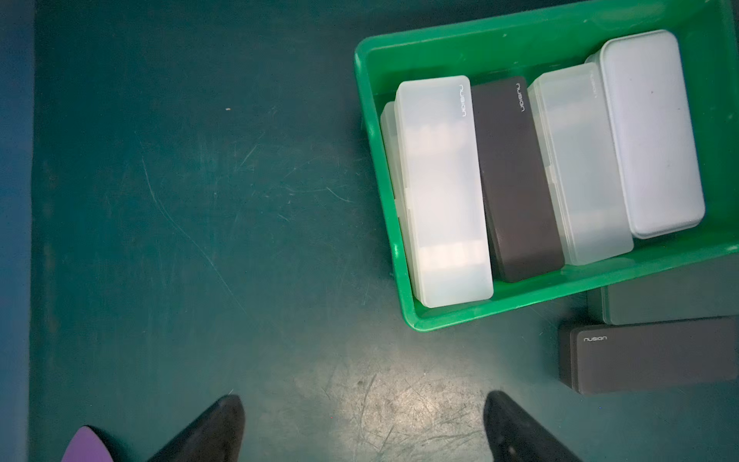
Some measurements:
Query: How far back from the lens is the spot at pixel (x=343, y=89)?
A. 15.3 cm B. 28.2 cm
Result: B
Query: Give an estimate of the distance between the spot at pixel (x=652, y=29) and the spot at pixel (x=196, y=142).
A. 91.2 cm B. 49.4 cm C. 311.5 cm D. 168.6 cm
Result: B
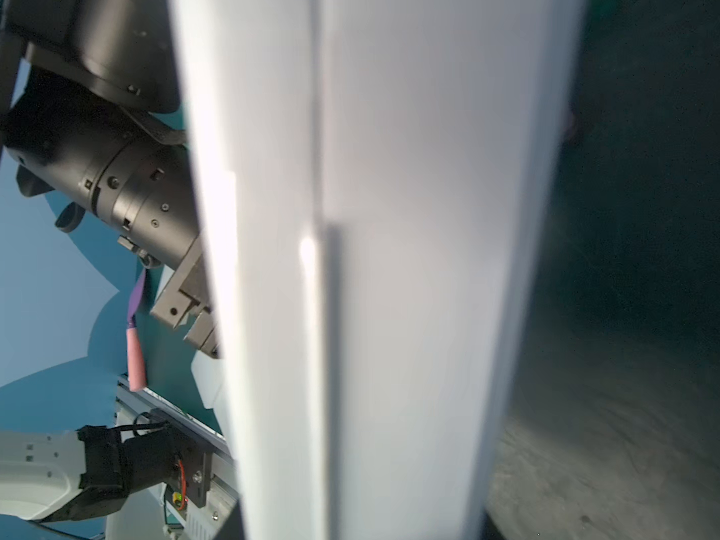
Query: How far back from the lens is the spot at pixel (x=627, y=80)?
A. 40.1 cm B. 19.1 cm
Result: B
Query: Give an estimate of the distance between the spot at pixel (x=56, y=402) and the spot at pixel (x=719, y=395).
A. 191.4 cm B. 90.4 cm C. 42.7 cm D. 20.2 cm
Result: B
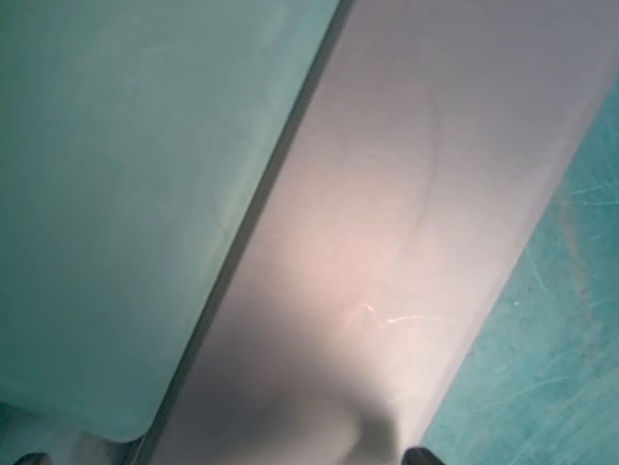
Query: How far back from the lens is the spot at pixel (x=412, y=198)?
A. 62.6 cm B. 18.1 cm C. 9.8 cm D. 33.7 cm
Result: C
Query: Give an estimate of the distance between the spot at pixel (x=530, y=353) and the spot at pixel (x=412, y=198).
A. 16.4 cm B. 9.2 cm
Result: B
